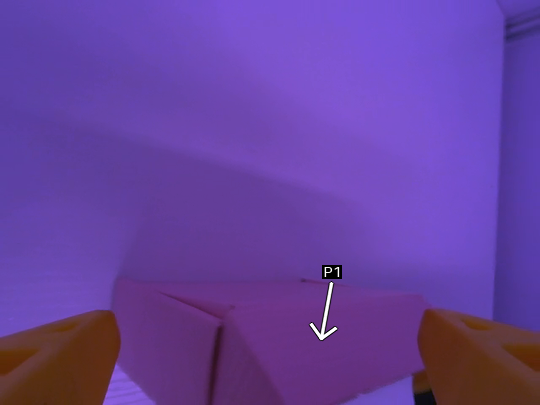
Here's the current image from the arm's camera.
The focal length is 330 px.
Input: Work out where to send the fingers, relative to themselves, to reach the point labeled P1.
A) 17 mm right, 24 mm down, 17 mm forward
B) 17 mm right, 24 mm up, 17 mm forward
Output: A)
